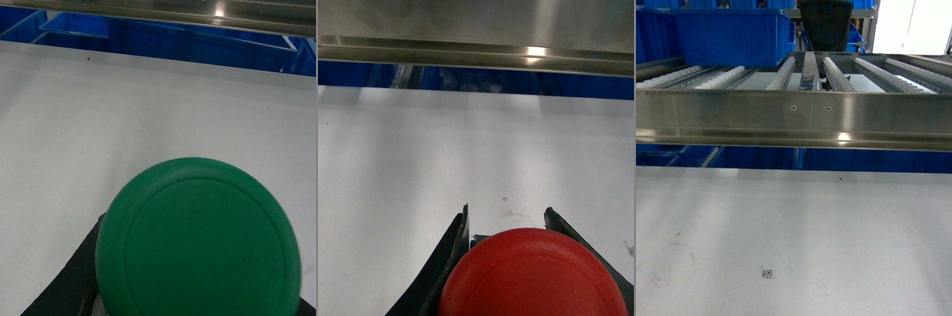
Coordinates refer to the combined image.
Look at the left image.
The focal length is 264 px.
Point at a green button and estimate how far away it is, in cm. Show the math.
Position in the image: (198, 240)
Opposite edges: (97, 236), (295, 236)
Apparent size = 295 - 97 = 198 px
Actual size ≈ 4.8 cm
Depth = focal length * actual size / apparent size = 264 * 4.8 / 198 = 6.4 cm
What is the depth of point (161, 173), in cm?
6.5
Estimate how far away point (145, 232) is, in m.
0.061
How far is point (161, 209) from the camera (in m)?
0.062
